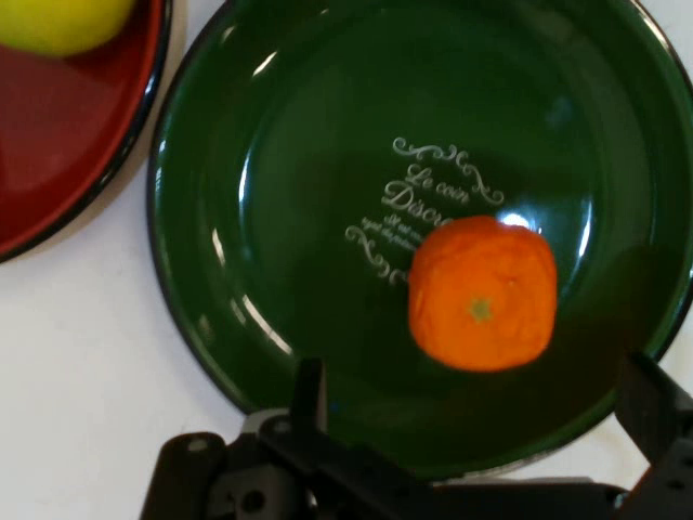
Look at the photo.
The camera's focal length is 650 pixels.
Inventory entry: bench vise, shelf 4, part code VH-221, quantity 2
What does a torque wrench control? How tightly a fastener is turned
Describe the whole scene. A shiny green plate with an orange fruit on it sits on a white surface. Part of a red dish with a yellow-green, rounded item is visible at the upper left. Black gripper fingers reach in from the bottom edge.
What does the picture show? A robot gripper is poised over a dark green plate holding an orange fruit, with part of a red plate beside it.
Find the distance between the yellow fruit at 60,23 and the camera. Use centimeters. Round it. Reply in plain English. About 26cm.
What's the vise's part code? VH-221
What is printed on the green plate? It has light-colored lettering framed by curly scrollwork.
